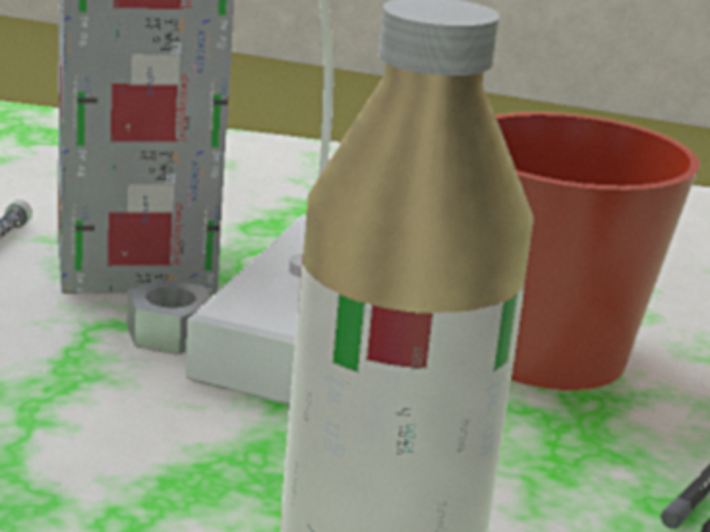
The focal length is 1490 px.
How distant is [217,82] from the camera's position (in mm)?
610

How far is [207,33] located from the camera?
60.1 centimetres

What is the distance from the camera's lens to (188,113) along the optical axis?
0.61 m

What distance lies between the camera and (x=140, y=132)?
0.61 m

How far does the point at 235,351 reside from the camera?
1.832 ft

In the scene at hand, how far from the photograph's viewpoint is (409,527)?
0.42 m

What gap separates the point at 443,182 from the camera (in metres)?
0.39

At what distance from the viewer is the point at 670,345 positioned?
2.104 ft
